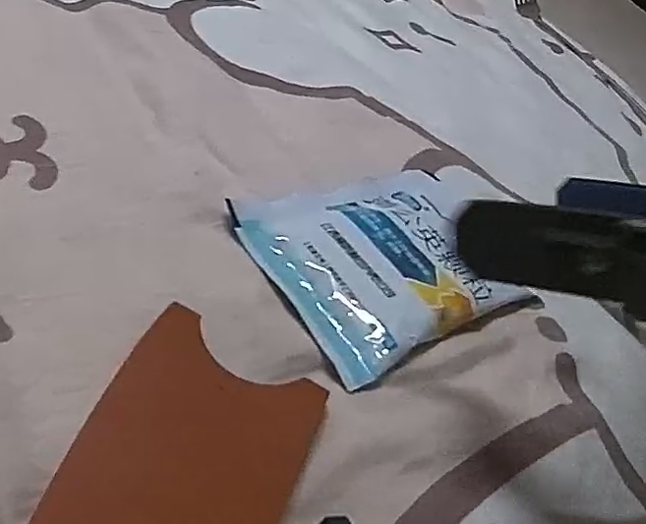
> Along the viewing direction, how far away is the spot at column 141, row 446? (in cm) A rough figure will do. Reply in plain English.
In camera coordinates, the spot at column 141, row 446 has a depth of 11 centimetres.
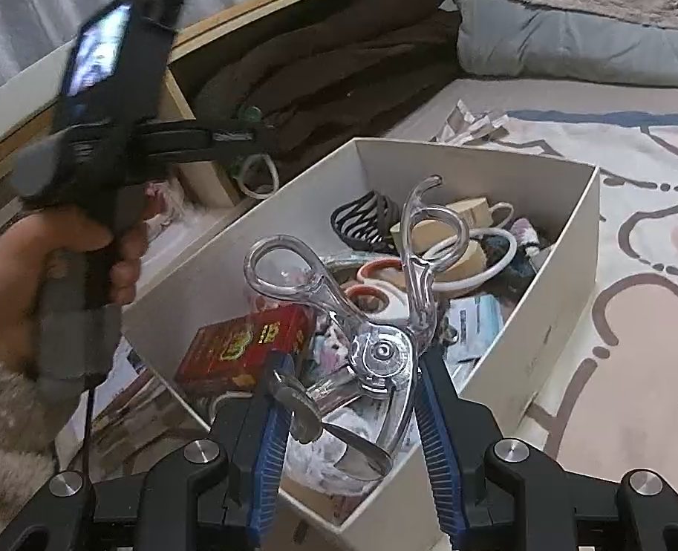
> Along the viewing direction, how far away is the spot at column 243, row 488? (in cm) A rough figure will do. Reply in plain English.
In camera coordinates, the spot at column 243, row 488 has a depth of 7 centimetres.
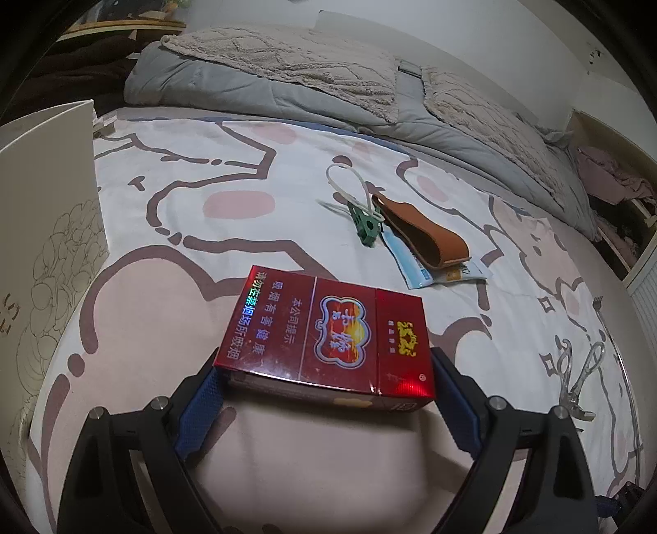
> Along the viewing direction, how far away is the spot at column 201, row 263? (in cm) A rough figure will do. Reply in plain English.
In camera coordinates, the spot at column 201, row 263 has a depth of 14 centimetres.
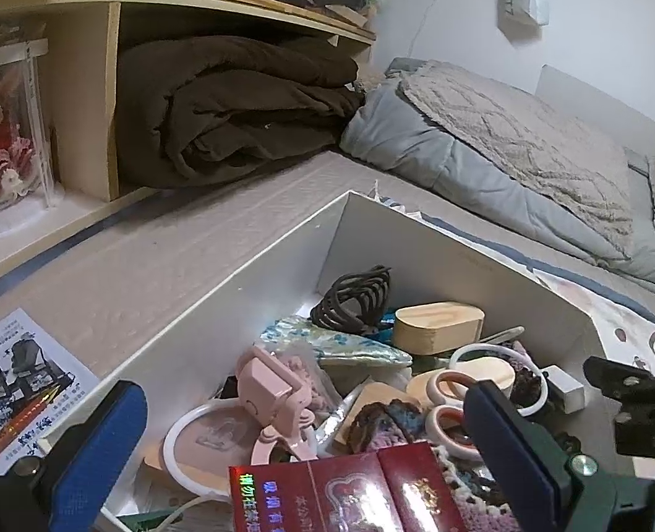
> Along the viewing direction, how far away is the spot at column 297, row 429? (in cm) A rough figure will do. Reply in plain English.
In camera coordinates, the spot at column 297, row 429 has a depth of 17 centimetres.
